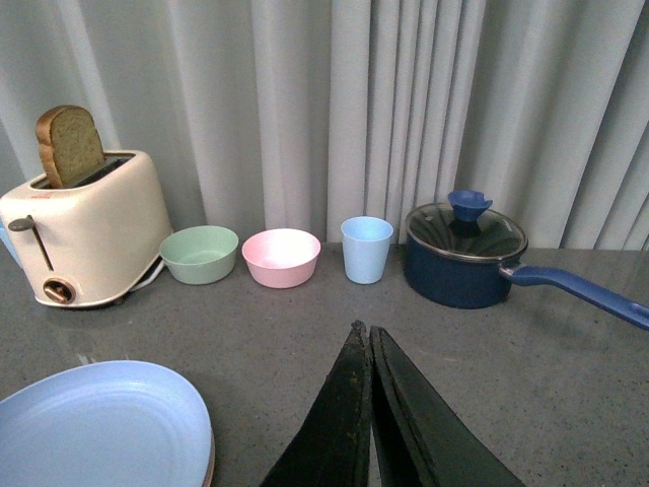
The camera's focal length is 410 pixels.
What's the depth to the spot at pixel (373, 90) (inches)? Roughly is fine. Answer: 22 in.
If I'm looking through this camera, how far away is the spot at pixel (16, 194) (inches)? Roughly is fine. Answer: 19 in.
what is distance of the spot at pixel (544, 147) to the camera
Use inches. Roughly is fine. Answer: 25 in.
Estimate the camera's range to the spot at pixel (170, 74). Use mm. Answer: 596 mm.
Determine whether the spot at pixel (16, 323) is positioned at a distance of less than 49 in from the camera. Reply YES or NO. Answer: YES.
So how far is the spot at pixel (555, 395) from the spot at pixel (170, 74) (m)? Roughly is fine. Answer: 0.65 m.
